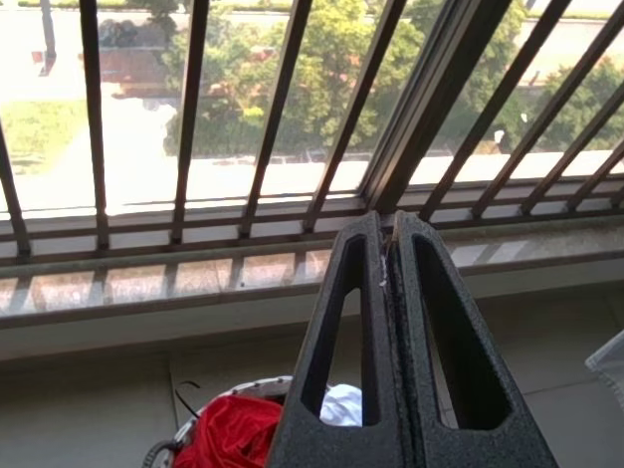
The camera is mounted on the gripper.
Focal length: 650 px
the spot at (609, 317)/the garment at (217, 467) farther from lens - The spot at (609, 317)
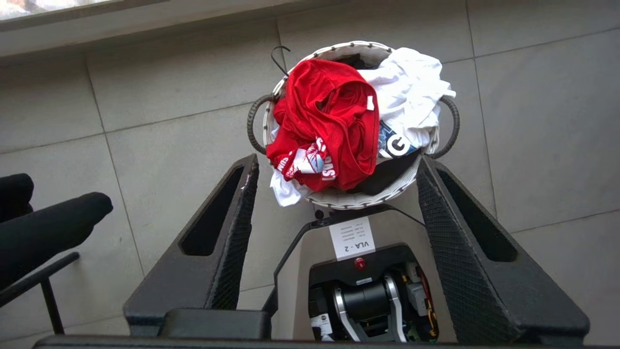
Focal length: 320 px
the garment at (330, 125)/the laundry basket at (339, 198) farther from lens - The laundry basket
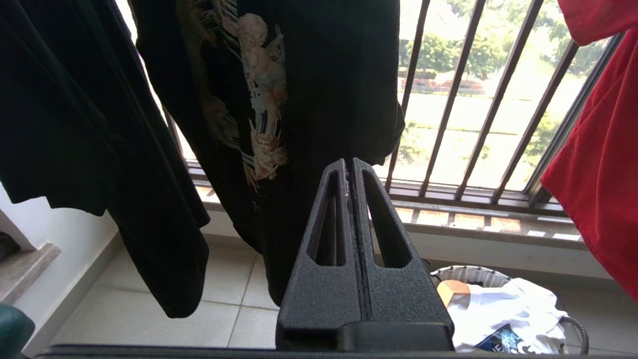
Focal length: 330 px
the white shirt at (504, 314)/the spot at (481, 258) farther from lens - The spot at (481, 258)
